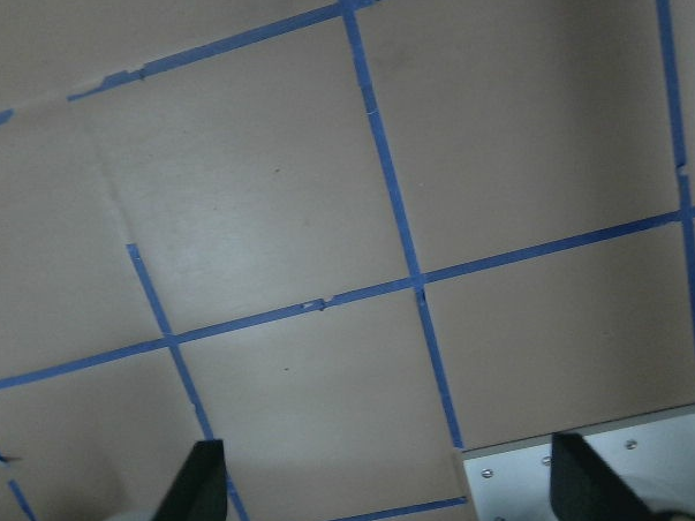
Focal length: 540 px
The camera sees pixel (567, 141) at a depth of 0.452 metres.
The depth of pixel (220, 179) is 0.476 metres.
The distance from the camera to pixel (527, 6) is 0.422 metres.
